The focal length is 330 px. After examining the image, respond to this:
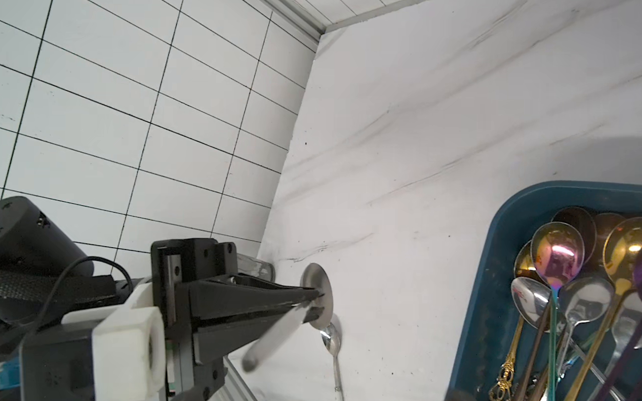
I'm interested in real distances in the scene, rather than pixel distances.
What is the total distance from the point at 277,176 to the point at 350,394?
1.578 ft

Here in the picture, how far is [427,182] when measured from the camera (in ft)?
1.482

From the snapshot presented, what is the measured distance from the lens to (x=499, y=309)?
322 millimetres

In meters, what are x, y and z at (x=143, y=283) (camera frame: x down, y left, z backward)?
(0.047, 0.106, -0.196)

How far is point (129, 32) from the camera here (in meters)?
0.584

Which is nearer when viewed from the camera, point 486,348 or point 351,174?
point 486,348

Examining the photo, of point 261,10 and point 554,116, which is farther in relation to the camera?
point 261,10

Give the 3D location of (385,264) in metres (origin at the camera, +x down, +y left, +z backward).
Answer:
(0.086, -0.091, -0.470)

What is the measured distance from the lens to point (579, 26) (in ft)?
1.178

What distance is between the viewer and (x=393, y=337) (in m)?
0.430

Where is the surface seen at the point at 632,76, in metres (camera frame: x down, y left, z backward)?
(-0.106, -0.288, -0.313)

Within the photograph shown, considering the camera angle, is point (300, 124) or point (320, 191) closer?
point (320, 191)

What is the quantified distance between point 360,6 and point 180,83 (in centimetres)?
36.8

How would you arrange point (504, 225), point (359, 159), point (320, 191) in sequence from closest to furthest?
point (504, 225)
point (359, 159)
point (320, 191)

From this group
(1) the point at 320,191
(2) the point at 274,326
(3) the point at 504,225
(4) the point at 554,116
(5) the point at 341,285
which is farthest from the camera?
(1) the point at 320,191

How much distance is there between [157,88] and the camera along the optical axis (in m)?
0.620

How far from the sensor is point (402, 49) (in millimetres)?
548

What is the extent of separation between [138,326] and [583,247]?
33.7cm

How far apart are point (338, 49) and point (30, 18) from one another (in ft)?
1.643

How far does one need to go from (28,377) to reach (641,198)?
375 mm

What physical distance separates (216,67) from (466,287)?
0.590 meters

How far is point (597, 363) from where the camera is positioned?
0.905 ft

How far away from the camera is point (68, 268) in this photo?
0.608 ft
